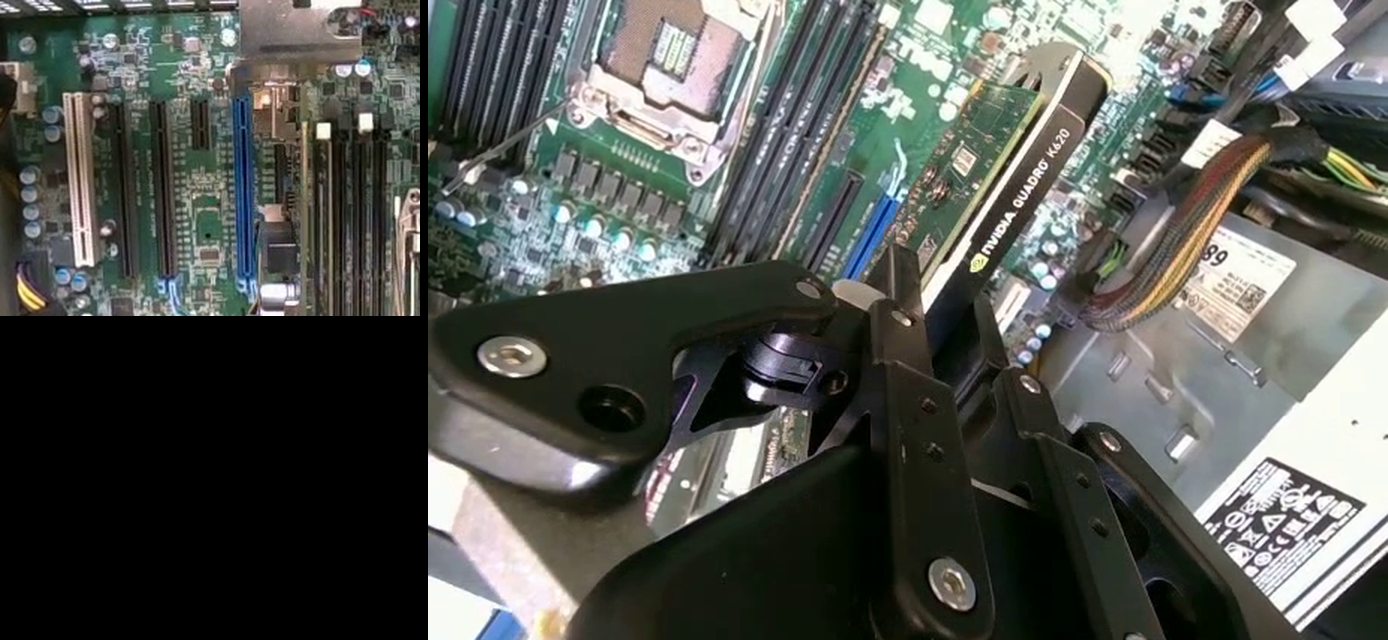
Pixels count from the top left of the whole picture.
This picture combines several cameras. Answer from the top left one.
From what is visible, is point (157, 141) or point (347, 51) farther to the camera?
point (157, 141)

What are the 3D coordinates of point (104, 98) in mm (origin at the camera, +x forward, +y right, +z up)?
(298, -52, 29)

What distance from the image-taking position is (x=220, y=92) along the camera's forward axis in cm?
29.8

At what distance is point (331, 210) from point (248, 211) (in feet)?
0.139

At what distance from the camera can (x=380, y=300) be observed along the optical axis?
0.983 feet

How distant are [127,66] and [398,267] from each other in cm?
17.0

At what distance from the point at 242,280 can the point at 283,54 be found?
0.171 m

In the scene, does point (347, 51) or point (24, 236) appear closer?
point (347, 51)

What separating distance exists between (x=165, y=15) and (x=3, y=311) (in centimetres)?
16.5

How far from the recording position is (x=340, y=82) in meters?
0.296

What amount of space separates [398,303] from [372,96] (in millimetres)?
107

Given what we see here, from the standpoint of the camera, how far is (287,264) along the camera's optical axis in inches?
6.43

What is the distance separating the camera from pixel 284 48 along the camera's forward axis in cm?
14.4

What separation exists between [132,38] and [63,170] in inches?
2.88

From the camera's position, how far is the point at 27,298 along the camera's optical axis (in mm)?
273

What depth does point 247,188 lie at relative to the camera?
0.961 feet

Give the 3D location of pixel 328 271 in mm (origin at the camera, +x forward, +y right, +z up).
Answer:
(298, 61, -59)

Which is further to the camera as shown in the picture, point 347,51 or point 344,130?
point 344,130

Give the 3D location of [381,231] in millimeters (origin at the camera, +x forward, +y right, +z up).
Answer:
(297, 88, -37)

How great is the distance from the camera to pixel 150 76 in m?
0.300

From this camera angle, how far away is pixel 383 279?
0.980 feet
